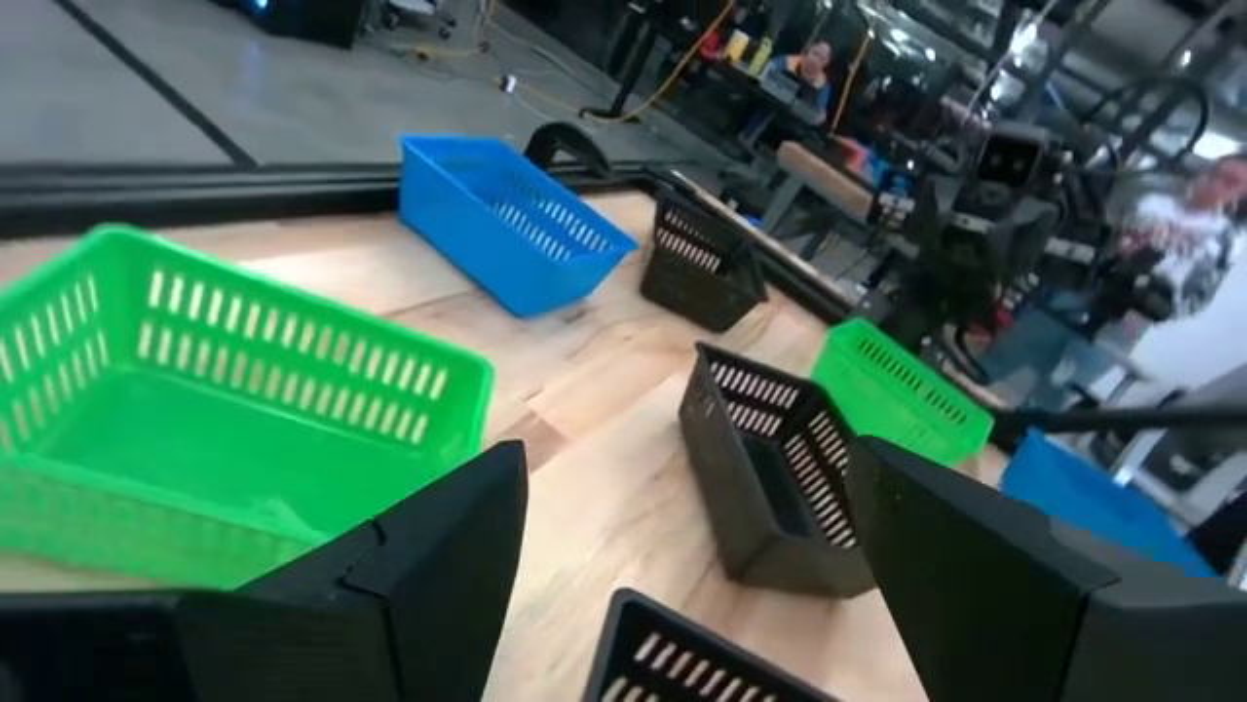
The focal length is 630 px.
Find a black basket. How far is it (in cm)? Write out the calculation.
Pixel: (704, 273)
Edge pixels: (655, 243), (765, 298)
Size in the image = √((765 - 655)² + (298 - 243)²) = 123 px
Physical size ≈ 10.3 cm
Depth = focal length · physical size / size in the image = 630 · 10.3 / 123 = 52.8 cm
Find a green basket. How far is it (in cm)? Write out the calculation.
Pixel: (903, 406)
Edge pixels: (824, 349), (970, 457)
Size in the image = √((970 - 824)² + (457 - 349)²) = 182 px
Physical size ≈ 14.2 cm
Depth = focal length · physical size / size in the image = 630 · 14.2 / 182 = 49.2 cm
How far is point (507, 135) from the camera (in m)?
3.536
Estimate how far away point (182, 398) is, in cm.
25.7
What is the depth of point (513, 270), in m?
0.415
